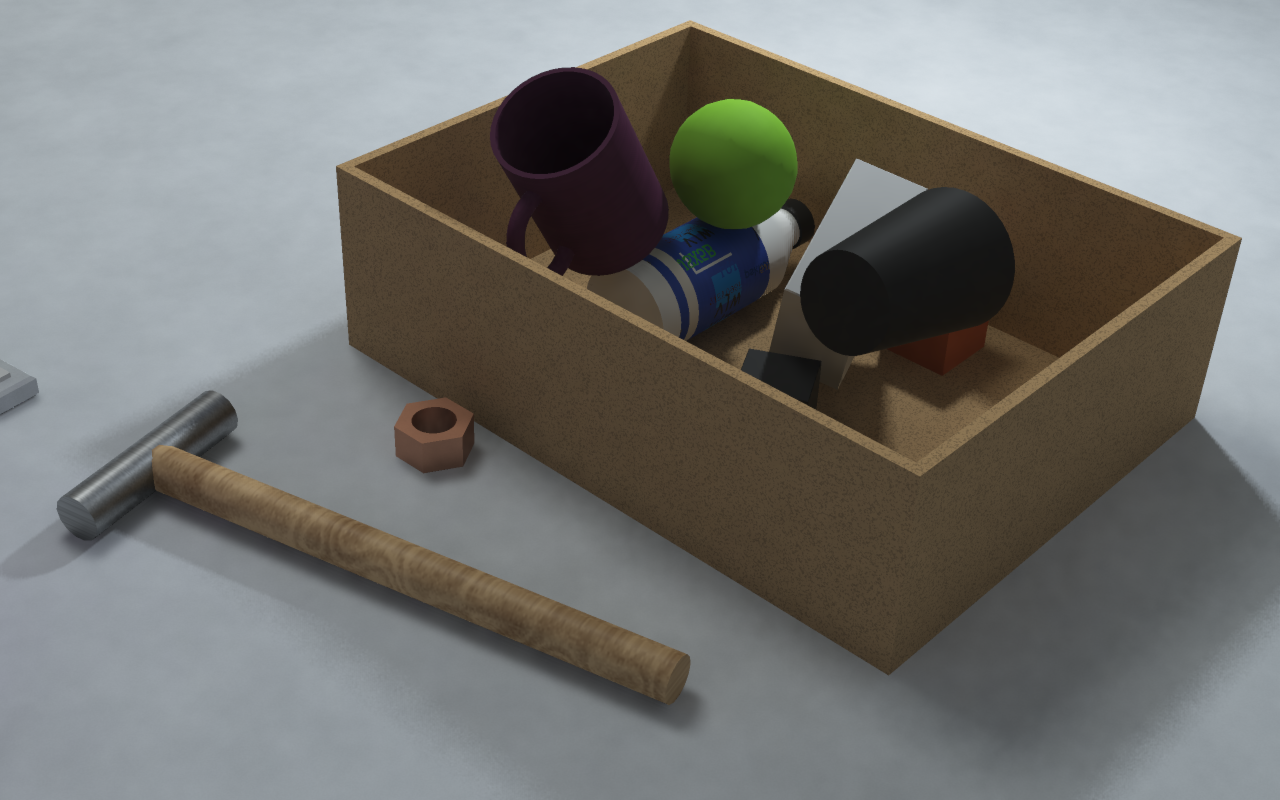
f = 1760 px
> How wide must the gripper open to fit around the mug at (590, 196), in cm?
The mug at (590, 196): about 7.9cm.
> For a two-finger grasp, how wide is the cup at (911, 275), in cm?
It's about 6.7cm across.
> How far should the jaws open to grab the nut at (434, 435), in cm?
Around 4.2cm across.
> Give the true size of the mug at (590, 196) along its longest axis. [cm]
That's around 11.9cm.
> Can u tell how long the cup at (911, 275) is
[cm]
Probably 11.6cm.
